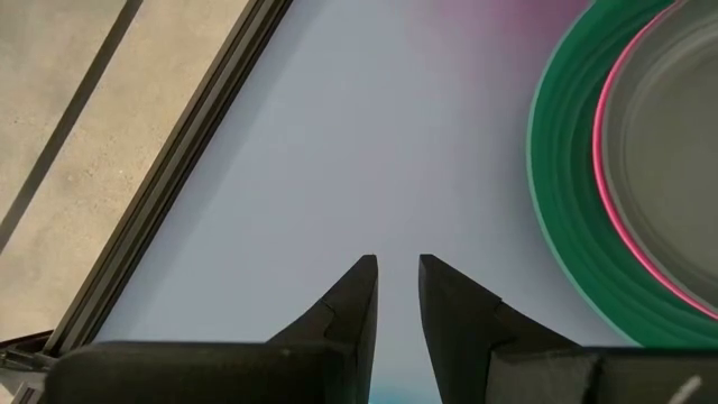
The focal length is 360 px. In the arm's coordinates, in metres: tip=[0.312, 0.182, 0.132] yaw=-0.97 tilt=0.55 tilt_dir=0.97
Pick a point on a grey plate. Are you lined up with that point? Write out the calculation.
Grey plate: at (659, 134)
Where the gripper would land: (422, 266)
Gap right in the image: about 0.130 m
Gap up in the image: about 0.070 m
Image right, in the arm's axes = (cos(yaw), sin(yaw)) = (cos(-0.97), sin(-0.97)) = (0.565, -0.825)
Image up, in the arm's axes = (-sin(yaw), cos(yaw)) = (0.825, 0.565)
Move = gap right * image right + gap up * image up = 0.130 * (0.565, -0.825) + 0.070 * (0.825, 0.565) = (0.131, -0.068) m
New position = tip + move = (0.312, 0.182) + (0.131, -0.068) = (0.443, 0.114) m
Length of the move = sqrt(0.131^2 + (-0.068)^2) = 0.148 m
Lined up (within 0.02 m)? 0.148 >= 0.02, so no
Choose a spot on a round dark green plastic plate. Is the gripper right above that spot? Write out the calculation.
Round dark green plastic plate: at (636, 304)
Where the gripper would land: (422, 266)
Gap right in the image: about 0.112 m
Gap up in the image: about -0.020 m
Image right, in the arm's axes = (cos(yaw), sin(yaw)) = (cos(-0.97), sin(-0.97)) = (0.565, -0.825)
Image up, in the arm's axes = (-sin(yaw), cos(yaw)) = (0.825, 0.565)
Move = gap right * image right + gap up * image up = 0.112 * (0.565, -0.825) + (-0.020) * (0.825, 0.565) = (0.047, -0.104) m
New position = tip + move = (0.312, 0.182) + (0.047, -0.104) = (0.359, 0.078) m
Length of the move = sqrt(0.047^2 + (-0.104)^2) = 0.114 m
Lined up (within 0.02 m)? 0.114 >= 0.02, so no
